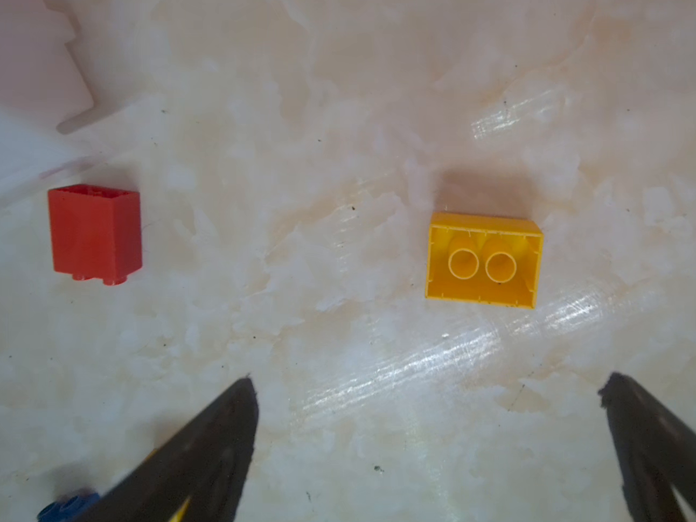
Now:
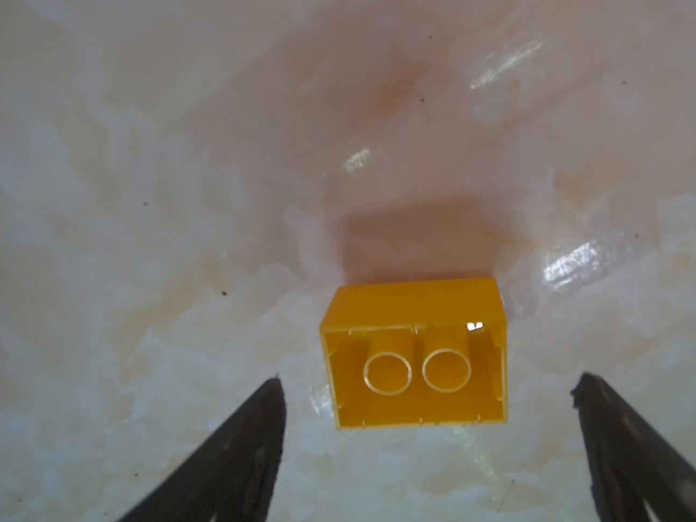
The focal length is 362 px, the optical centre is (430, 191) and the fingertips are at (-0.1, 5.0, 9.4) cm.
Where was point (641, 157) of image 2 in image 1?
[635, 159]
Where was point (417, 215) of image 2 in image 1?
[490, 173]
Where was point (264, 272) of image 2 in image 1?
[383, 197]
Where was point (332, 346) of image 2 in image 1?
[433, 238]
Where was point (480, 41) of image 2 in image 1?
[545, 72]
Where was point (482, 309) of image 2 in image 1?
[530, 229]
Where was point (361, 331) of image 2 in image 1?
[454, 230]
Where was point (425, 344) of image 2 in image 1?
[490, 247]
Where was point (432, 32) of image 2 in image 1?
[517, 63]
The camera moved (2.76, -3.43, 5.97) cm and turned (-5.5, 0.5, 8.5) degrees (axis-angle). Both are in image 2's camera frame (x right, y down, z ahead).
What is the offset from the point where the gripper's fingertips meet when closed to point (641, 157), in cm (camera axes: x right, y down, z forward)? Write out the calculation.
In image 1: (635, 159)
Lens distortion: small
Without the rotation = (635, 159) rotated by (5.5, -0.5, -8.5) degrees = (625, 94)
Parallax in y = 94 - 157 = -63 px
Pixels from centre = 94 - 191 = -97 px
Depth = (focal length · move down - pixels from centre · move ahead) / parallax = (362 · (-3.43) - (-97) · 5.97) / (-63) = (-1241.66 - (-579.09)) / (-63) = -662.57 / (-63) = 10.5 cm
Right of the camera = (x - centre x) · depth / focal length = (641 - 430) · 10.5 / 362 = 6.1 cm
Down from the camera = (y - centre y) · depth / focal length = (157 - 191) · 10.5 / 362 = -1.0 cm
From the fingertips = (right, down, depth) - fingertips = (6.1, -1.0, 10.5) - (-0.1, 5.0, 9.4) = (6.2, -6.0, 1.1) cm
If I closed now, would that point be between the fingertips? no
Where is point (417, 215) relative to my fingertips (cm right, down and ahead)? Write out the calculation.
In image 1: (490, 173)
Lens distortion: small
Without the rotation = (490, 173) rotated by (5.5, -0.5, -8.5) degrees = (481, 130)
Parallax in y = 130 - 215 = -85 px
Pixels from centre = 130 - 191 = -61 px
Depth = (focal length · move down - pixels from centre · move ahead) / parallax = (362 · (-3.43) - (-61) · 5.97) / (-85) = (-1241.66 - (-364.17)) / (-85) = -877.49 / (-85) = 10.3 cm
Right of the camera = (x - centre x) · depth / focal length = (417 - 430) · 10.3 / 362 = -0.4 cm
Down from the camera = (y - centre y) · depth / focal length = (215 - 191) · 10.3 / 362 = 0.7 cm
From the fingertips = (right, down, depth) - fingertips = (-0.4, 0.7, 10.3) - (-0.1, 5.0, 9.4) = (-0.3, -4.3, 0.9) cm
If I closed now, would that point be between the fingertips? no
